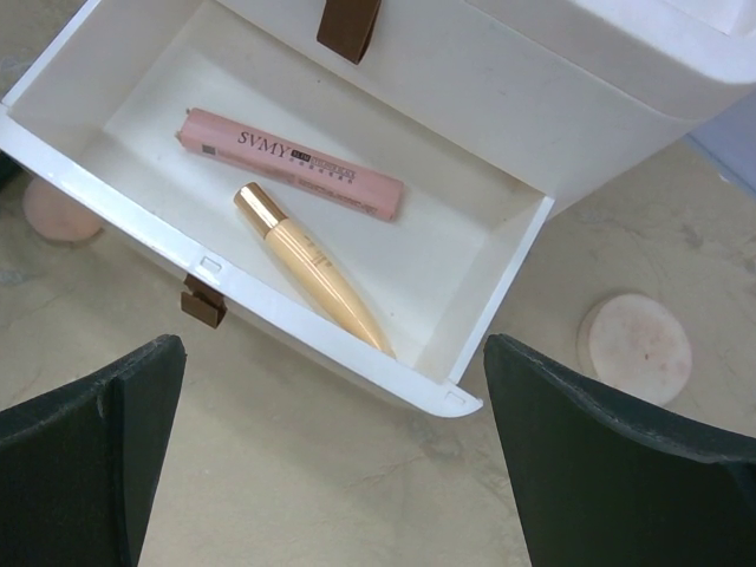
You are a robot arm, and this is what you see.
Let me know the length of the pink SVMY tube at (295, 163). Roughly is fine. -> 131 millimetres
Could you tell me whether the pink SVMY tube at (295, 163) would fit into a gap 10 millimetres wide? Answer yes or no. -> No
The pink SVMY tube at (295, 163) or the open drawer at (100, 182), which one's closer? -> The open drawer
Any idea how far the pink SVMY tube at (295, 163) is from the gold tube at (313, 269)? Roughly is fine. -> 62 millimetres
